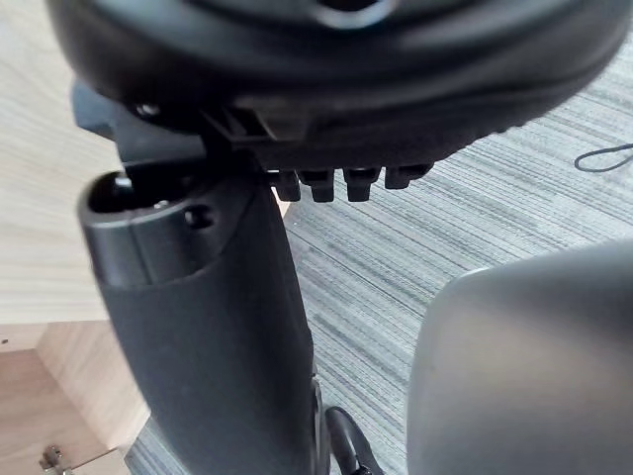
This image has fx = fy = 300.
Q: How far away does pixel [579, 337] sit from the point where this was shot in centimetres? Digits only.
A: 7.5
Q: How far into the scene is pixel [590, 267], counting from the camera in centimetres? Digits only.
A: 9.7
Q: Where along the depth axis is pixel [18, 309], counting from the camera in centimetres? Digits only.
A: 36.1
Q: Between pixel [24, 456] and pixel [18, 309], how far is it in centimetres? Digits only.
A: 40.9
